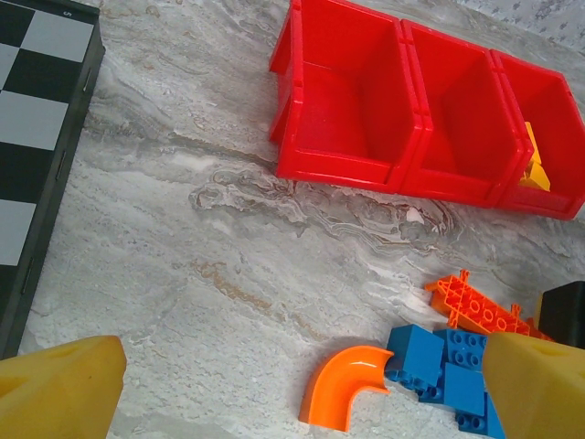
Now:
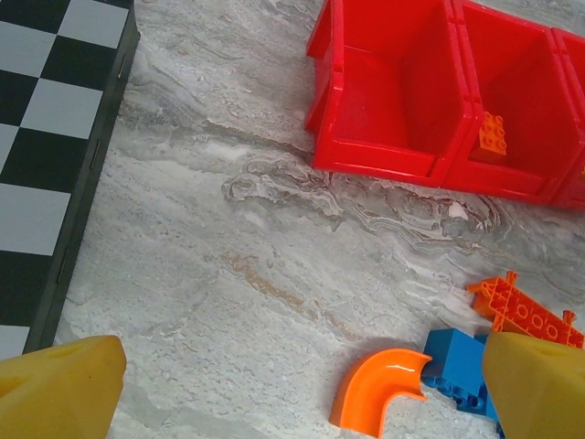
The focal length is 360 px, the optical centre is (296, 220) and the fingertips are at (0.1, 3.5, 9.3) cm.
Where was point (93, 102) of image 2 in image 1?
[58, 115]
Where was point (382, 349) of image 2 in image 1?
[347, 347]
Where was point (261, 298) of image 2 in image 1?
[230, 303]
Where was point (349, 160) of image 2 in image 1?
[311, 169]
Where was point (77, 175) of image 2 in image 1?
[42, 185]
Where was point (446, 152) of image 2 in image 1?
[400, 160]
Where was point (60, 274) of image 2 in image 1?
[25, 285]
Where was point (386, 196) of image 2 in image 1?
[347, 203]
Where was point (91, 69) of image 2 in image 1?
[56, 83]
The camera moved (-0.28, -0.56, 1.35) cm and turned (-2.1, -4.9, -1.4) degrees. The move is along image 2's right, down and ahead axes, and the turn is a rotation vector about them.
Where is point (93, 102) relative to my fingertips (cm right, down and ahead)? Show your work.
In image 1: (58, 115)
Lens distortion: small
Without the rotation = (58, 115) rotated by (2.1, 4.9, 1.4) degrees = (100, 101)
Parallax in x = 100 − 93 = 7 px, too small to triangulate
Estimated depth ≈ 24.4 cm
Right of the camera ≈ -14.0 cm
Down from the camera ≈ -8.1 cm
Offset = (right, down, depth) − fingertips = (-14.0, -8.1, 24.4) − (0.1, 3.5, 9.3) = (-14.1, -11.6, 15.1) cm
Would closing now pinch that exact spot? no
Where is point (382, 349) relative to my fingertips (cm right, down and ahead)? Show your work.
In image 1: (347, 347)
Lens distortion: small
Without the rotation = (347, 347) rotated by (2.1, 4.9, 1.4) degrees = (375, 336)
Parallax in y = 336 − 349 = -13 px
Pixels from centre = 336 − 220 = 116 px
Depth = (focal length × move down − pixels from centre × move ahead) / parallax = (360 × (-0.56) − 116 × 1.35) / (-13) = (-201.6 − 156.6) / (-13) = -358.2 / (-13) = 27.6 cm
Right of the camera = (x − centre x) × depth / focal length = (382 − 296) × 27.6 / 360 = 6.6 cm
Down from the camera = (y − centre y) × depth / focal length = (349 − 220) × 27.6 / 360 = 9.9 cm
Offset = (right, down, depth) − fingertips = (6.6, 9.9, 27.6) − (0.1, 3.5, 9.3) = (6.5, 6.4, 18.3) cm
Would closing now pinch that exact spot? no
